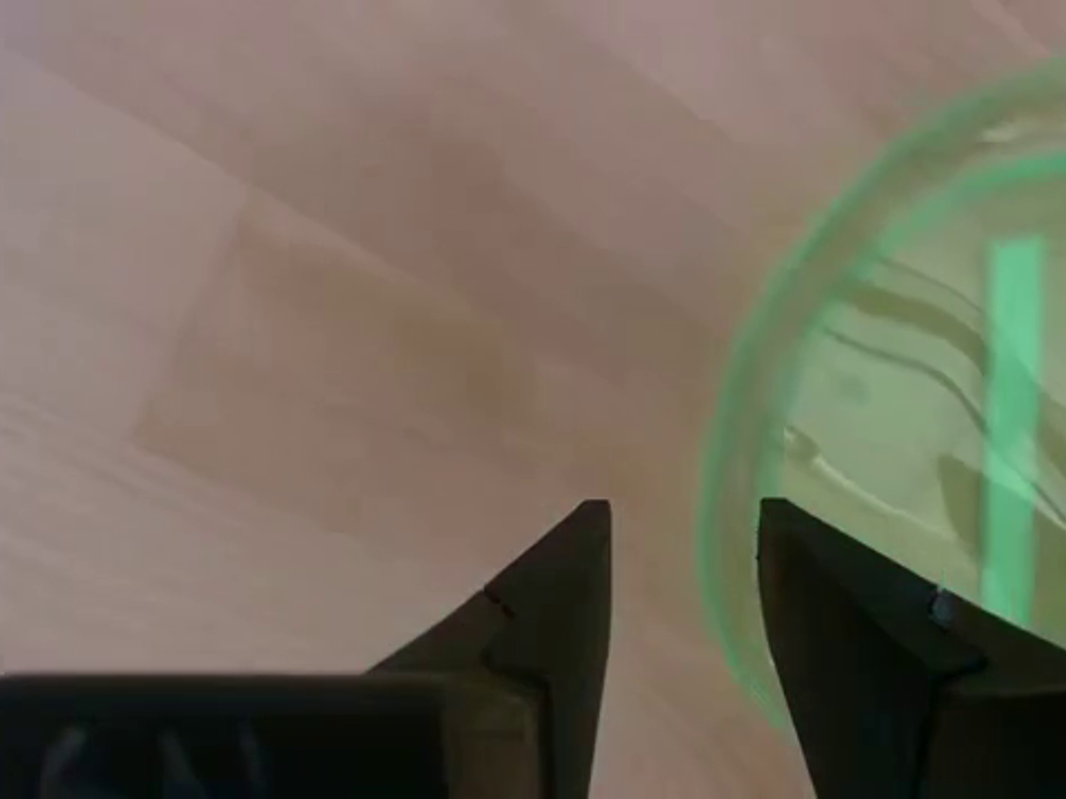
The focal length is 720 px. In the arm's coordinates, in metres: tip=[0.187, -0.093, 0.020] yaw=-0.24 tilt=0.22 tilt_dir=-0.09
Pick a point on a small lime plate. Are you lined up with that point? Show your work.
Small lime plate: at (1009, 365)
Where the gripper would land: (633, 450)
Gap right in the picture ≈ 0.081 m
Gap up in the picture ≈ 0.013 m
Picture right, in the arm's axes = (cos(yaw), sin(yaw)) = (cos(-0.24), sin(-0.24)) = (0.971, -0.238)
Picture up, in the arm's axes = (-sin(yaw), cos(yaw)) = (0.238, 0.971)
Move = gap right * picture right + gap up * picture up = 0.081 * (0.971, -0.238) + 0.013 * (0.238, 0.971) = (0.082, -0.007) m
Target = tip + move = (0.187, -0.093) + (0.082, -0.007) = (0.269, -0.100) m
Distance to move = sqrt(0.082^2 + (-0.007)^2) = 0.082 m
Lined up (within 0.02 m)? 0.082 >= 0.02, so no
